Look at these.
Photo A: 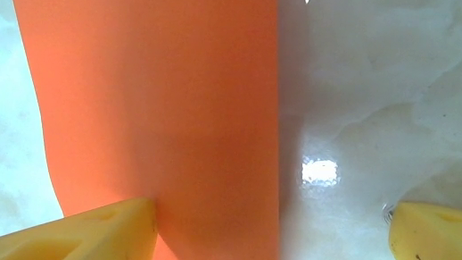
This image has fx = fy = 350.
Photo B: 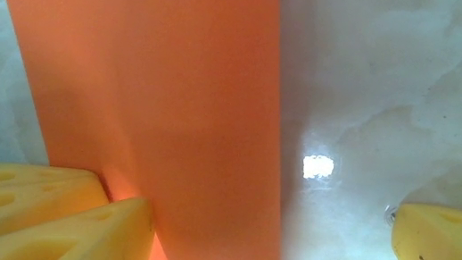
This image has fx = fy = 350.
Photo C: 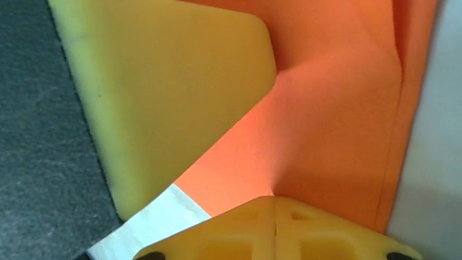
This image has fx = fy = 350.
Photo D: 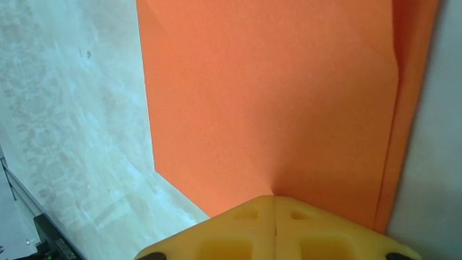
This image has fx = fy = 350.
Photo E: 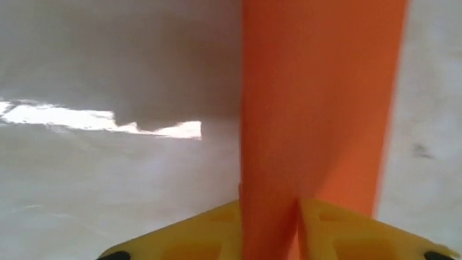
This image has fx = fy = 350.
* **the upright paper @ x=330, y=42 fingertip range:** 0.051 m
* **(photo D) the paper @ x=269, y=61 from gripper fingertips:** 0.044 m
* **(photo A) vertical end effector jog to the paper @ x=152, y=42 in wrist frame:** 0.043 m up
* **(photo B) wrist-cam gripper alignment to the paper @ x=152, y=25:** 0.029 m left, then 0.049 m up
